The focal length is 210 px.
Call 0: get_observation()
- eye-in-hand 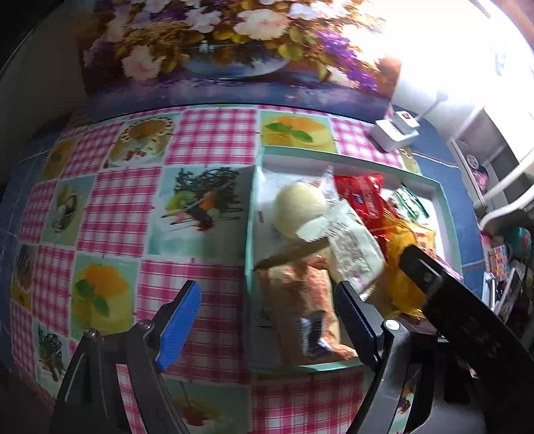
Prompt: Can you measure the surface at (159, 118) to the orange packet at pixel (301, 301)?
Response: Roughly 34.0 cm

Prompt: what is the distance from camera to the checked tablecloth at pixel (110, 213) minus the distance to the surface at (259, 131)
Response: Roughly -6.2 cm

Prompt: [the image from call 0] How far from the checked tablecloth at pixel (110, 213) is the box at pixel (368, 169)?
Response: Roughly 34.0 cm

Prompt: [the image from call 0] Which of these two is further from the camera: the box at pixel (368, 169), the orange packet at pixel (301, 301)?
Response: The box

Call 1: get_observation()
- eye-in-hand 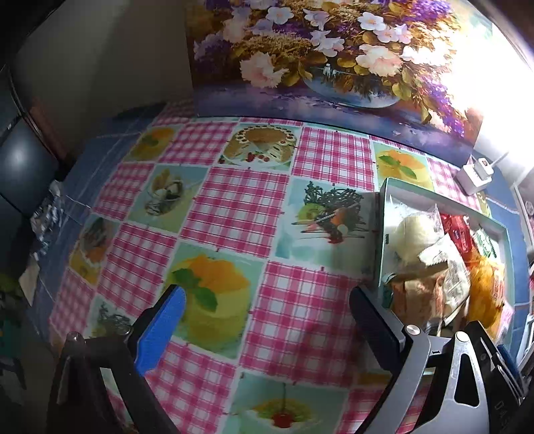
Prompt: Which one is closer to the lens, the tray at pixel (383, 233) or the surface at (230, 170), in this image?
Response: The tray at pixel (383, 233)

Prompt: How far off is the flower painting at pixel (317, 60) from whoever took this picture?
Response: Roughly 24.0 cm

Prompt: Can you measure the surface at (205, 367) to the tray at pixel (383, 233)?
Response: Roughly 23.9 cm

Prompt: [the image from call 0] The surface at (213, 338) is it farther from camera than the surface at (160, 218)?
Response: No

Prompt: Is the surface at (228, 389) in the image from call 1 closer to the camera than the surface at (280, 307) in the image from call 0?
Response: No

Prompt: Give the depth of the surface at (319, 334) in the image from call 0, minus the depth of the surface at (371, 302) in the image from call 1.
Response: 3.6 cm

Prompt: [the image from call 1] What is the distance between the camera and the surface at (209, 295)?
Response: Roughly 21.4 cm

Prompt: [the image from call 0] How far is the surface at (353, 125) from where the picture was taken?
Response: Roughly 29.9 cm

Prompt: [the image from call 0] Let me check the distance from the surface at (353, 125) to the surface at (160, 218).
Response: Roughly 33.1 cm

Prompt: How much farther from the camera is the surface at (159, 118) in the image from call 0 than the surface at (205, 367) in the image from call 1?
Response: 9.7 cm

